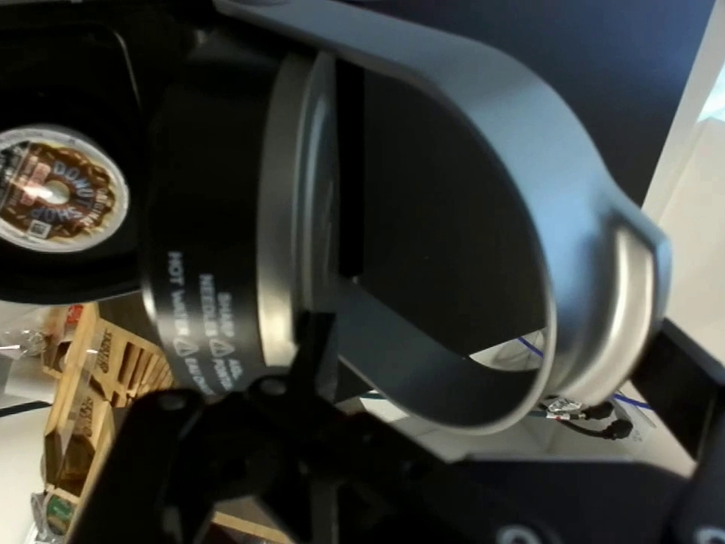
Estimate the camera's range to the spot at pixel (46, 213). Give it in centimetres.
20.6
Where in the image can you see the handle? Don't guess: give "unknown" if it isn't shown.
(573, 204)
